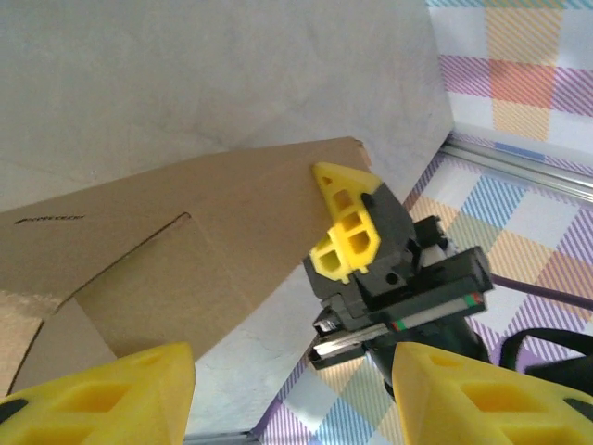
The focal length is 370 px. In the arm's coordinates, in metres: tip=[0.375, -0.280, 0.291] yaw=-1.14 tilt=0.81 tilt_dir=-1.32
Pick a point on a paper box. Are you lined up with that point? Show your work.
Paper box: at (131, 264)
Spot straight below the gripper: (223, 303)
Error right in the image ≈ -0.017 m
Error up in the image ≈ 0.014 m
Image right, in the arm's axes = (cos(yaw), sin(yaw)) = (cos(-1.14), sin(-1.14)) = (0.418, -0.909)
Image up, in the arm's axes = (-sin(yaw), cos(yaw)) = (0.909, 0.418)
Move = error right * image right + error up * image up = -0.017 * (0.418, -0.909) + 0.014 * (0.909, 0.418) = (0.006, 0.021) m
Target = tip + move = (0.375, -0.280) + (0.006, 0.021) = (0.381, -0.259) m
Length of the move = sqrt(0.006^2 + 0.021^2) = 0.022 m
Lined up (within 0.02 m)? 0.022 >= 0.02, so no
